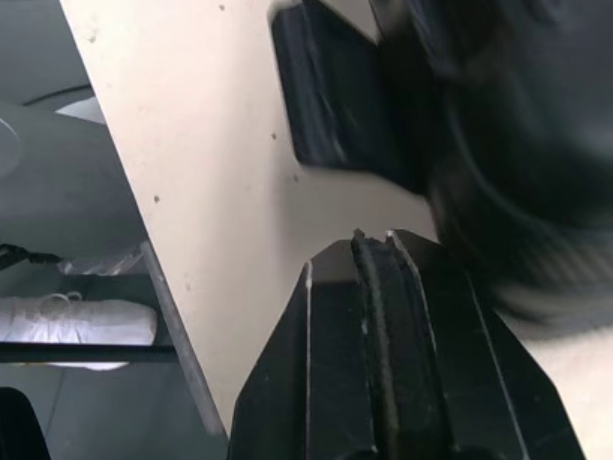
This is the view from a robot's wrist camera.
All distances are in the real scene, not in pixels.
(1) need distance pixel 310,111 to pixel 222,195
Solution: 0.052 meters.
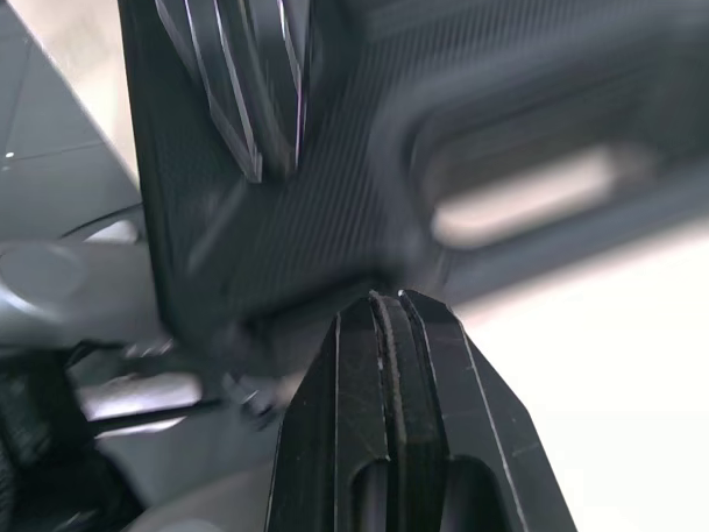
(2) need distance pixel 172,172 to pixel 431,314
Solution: 0.079 meters.
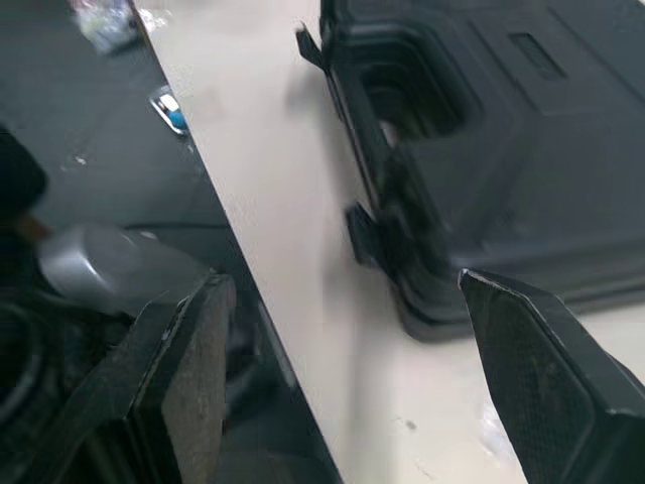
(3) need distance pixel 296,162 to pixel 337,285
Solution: 0.090 meters.
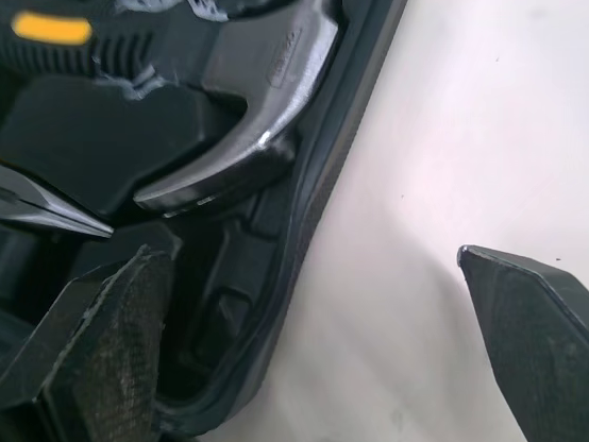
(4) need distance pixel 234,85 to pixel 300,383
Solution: 0.087 meters.
